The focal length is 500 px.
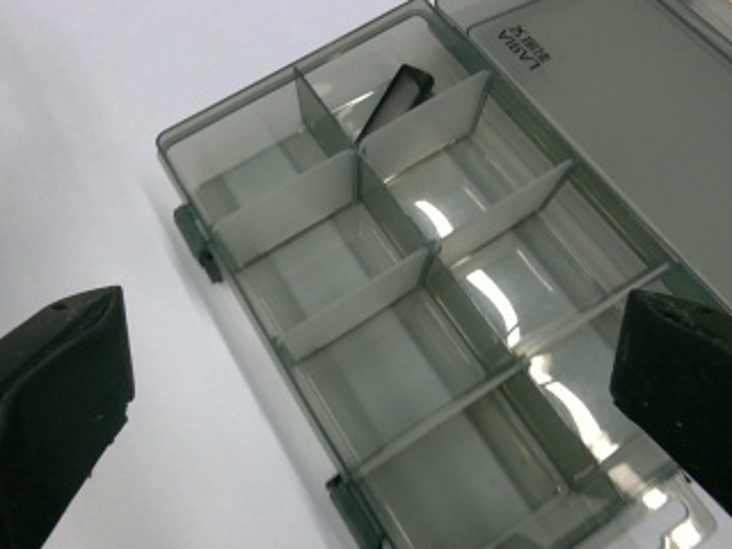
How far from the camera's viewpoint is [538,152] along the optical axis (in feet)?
0.702

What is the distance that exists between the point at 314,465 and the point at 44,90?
23.4 cm

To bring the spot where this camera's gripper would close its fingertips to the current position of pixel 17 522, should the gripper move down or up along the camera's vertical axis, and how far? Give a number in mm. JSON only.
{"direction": "down", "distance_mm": 23}

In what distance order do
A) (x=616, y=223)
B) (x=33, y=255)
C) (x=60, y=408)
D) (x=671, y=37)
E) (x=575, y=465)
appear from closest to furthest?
(x=60, y=408)
(x=575, y=465)
(x=616, y=223)
(x=33, y=255)
(x=671, y=37)

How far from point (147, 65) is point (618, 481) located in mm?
276

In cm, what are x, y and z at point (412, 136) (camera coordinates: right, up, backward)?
(1.9, 5.7, -20.5)

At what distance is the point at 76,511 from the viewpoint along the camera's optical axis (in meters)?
0.182

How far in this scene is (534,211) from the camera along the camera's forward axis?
8.57 inches

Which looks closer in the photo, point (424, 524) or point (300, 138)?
point (424, 524)

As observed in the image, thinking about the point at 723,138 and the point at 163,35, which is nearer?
the point at 723,138

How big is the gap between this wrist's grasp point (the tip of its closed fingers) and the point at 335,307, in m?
0.054

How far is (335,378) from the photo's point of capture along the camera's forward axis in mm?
199

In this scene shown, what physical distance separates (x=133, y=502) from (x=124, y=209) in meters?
0.128

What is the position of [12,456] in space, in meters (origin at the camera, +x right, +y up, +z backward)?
(-0.041, -0.021, -0.054)

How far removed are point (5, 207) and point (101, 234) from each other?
0.174ft

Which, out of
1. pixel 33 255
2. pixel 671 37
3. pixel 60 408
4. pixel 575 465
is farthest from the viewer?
pixel 671 37

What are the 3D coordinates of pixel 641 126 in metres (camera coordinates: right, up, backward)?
(0.122, 0.066, -0.229)

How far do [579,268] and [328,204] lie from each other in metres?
0.108

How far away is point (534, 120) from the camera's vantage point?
0.205m

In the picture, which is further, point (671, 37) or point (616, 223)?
point (671, 37)

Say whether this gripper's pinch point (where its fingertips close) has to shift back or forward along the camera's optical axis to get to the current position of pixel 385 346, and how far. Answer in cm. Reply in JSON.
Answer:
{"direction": "forward", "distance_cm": 9.0}

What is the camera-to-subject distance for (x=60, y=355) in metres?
0.063

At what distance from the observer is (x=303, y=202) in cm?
19.7

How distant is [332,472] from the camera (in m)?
0.188

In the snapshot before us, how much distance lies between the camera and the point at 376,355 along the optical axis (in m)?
0.202

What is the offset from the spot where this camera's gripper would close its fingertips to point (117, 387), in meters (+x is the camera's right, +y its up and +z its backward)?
(-0.040, -0.012, 0.037)

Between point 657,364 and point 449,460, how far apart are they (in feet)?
0.401
